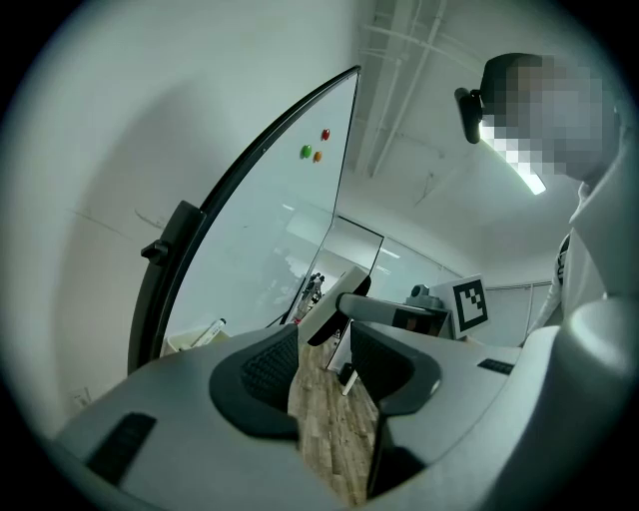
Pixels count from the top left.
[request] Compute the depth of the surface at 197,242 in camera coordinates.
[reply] approximately 14.1cm
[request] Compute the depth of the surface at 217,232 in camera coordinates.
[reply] approximately 17.2cm
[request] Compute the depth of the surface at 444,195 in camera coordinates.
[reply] approximately 208.5cm
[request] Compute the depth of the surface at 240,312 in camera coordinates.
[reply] approximately 33.1cm
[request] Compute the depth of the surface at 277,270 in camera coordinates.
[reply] approximately 48.3cm
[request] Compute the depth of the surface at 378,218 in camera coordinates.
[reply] approximately 243.0cm
